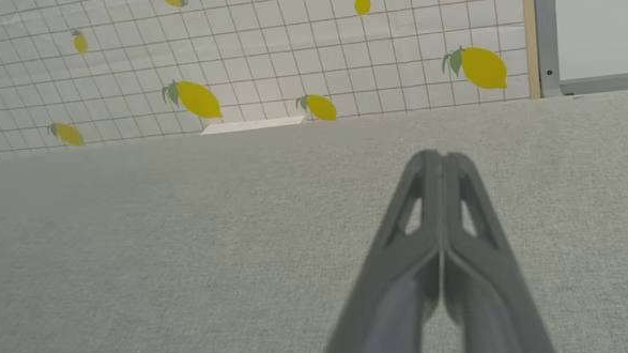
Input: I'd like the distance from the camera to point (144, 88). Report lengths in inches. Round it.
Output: Roughly 47 in from the viewpoint.
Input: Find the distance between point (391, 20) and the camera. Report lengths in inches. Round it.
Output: About 37 in from the camera.
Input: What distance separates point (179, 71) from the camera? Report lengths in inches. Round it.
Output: Depth: 45 in.
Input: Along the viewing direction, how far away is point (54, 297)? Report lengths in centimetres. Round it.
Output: Somewhere near 38 cm.
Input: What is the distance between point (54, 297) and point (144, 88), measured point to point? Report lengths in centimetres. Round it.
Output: Approximately 87 cm.
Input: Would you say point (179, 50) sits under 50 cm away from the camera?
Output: no
